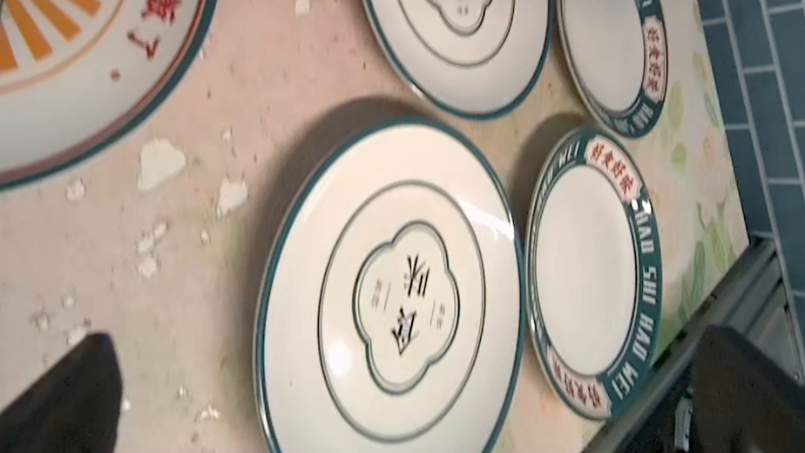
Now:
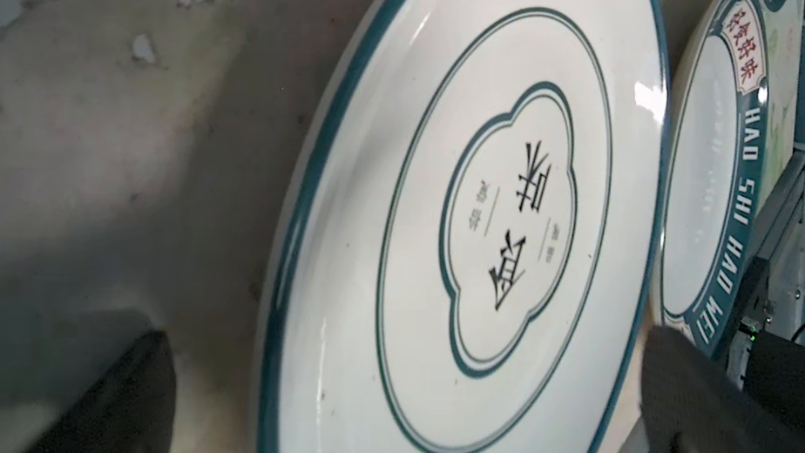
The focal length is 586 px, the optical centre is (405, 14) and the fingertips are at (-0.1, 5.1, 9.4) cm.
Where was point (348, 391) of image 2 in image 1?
[306, 399]
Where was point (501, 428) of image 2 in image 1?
[421, 427]
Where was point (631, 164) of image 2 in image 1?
[495, 263]
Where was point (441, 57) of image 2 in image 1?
[338, 219]
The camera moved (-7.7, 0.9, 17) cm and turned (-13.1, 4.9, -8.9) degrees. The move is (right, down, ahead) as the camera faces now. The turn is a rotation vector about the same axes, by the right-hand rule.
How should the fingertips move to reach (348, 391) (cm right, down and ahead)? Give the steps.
In image 1: (306, 399)
Lens distortion: small, but non-square pixels can throw off triangulation
Depth ≈ 12.1 cm
Right of the camera ≈ -1.2 cm
Down from the camera ≈ 7.2 cm
Offset = (right, down, depth) − fingertips = (-1.2, 7.2, 12.1) − (-0.1, 5.1, 9.4) = (-1.1, 2.1, 2.7) cm
Between the fingers? no
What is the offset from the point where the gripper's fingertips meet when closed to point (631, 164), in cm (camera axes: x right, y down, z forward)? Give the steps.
In image 1: (495, 263)
Lens distortion: small
Corrected for the turn = (495, 263) rotated by (13.1, -4.9, 8.9) degrees = (413, 122)
Parallax in x = 413 − 631 = -218 px
Pixels from centre = 413 − 405 = 8 px
Depth = (focal length × move right − pixels from centre × move ahead) / parallax = (586 × (-7.7) − 8 × 17) / (-218) = (-4512.2 − 136) / (-218) = -4648.2 / (-218) = 21.3 cm
Right of the camera ≈ 8.2 cm
Down from the camera ≈ 5.1 cm
Offset = (right, down, depth) − fingertips = (8.2, 5.1, 21.3) − (-0.1, 5.1, 9.4) = (8.3, 0.0, 11.9) cm
Between the fingers? no
